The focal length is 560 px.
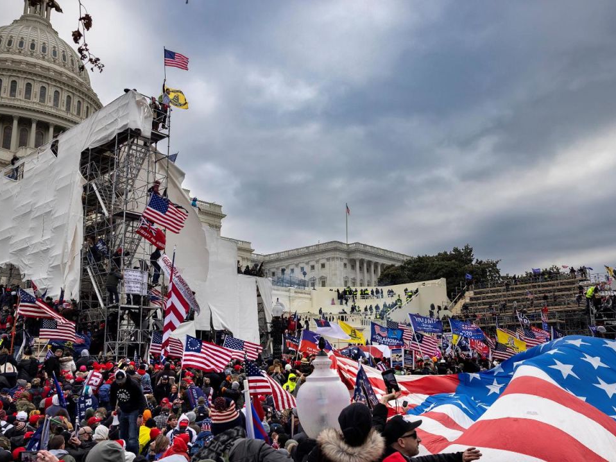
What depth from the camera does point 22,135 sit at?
224ft

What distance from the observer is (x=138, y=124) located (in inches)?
981

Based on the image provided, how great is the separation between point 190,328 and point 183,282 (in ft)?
25.4

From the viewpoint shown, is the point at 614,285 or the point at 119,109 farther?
the point at 614,285

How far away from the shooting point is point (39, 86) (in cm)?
6941

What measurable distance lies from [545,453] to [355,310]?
1896 inches

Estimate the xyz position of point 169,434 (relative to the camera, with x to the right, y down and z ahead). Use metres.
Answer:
(-2.05, 3.03, 8.38)

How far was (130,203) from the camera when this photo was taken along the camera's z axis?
96.9 feet

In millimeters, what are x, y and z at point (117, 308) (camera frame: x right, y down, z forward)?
(-7601, 3098, 22613)

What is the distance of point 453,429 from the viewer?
9246 millimetres

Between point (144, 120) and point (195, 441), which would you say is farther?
point (144, 120)

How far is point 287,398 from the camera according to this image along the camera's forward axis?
29.8 feet

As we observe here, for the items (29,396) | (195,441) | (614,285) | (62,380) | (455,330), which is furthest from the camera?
(614,285)

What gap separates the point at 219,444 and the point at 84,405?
5.75m

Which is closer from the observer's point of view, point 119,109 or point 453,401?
point 453,401

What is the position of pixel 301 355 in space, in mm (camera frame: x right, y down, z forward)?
(-261, 4991, 22375)

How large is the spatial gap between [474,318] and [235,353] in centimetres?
3534

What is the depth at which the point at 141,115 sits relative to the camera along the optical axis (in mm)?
25061

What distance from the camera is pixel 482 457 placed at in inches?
220

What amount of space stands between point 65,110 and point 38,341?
58.4 m

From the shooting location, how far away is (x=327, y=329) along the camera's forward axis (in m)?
20.4

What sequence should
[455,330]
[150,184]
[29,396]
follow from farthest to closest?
[150,184], [455,330], [29,396]

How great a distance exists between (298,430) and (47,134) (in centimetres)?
7076
